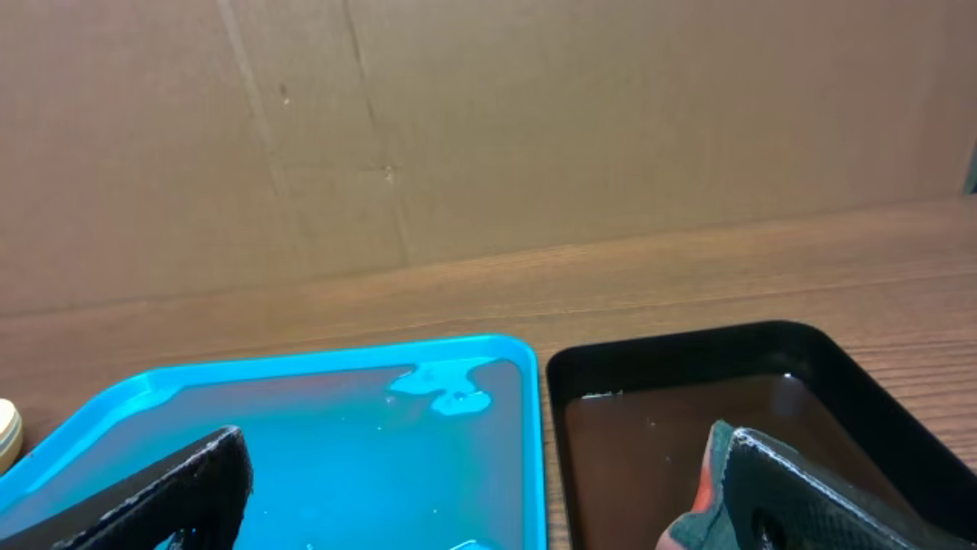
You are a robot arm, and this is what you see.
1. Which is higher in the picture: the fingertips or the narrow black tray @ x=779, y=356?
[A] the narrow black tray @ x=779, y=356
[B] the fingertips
A
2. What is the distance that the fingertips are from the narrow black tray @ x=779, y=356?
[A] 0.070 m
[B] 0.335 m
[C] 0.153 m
B
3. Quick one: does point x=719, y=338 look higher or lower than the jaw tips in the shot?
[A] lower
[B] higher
B
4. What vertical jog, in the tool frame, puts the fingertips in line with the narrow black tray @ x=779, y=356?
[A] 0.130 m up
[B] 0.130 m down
B
